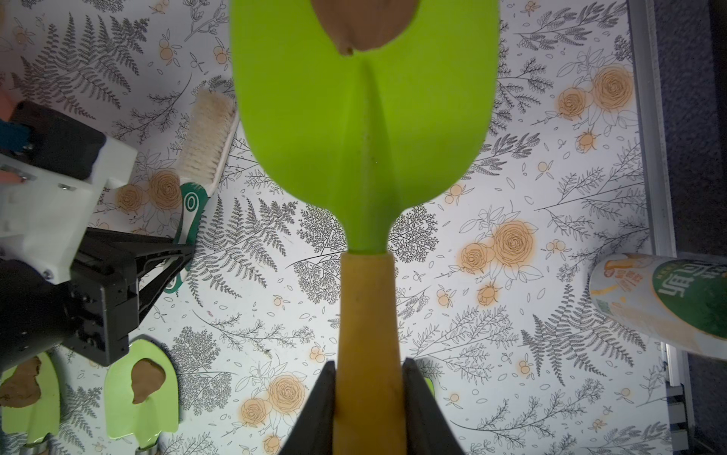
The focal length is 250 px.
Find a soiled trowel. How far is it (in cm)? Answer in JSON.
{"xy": [147, 418], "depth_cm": 27.3}
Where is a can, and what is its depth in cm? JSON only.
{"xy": [665, 296], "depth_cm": 18.6}
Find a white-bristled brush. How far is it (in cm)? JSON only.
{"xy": [216, 116], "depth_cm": 26.1}
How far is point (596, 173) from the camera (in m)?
0.255
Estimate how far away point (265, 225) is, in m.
0.266
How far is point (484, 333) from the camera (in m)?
0.264
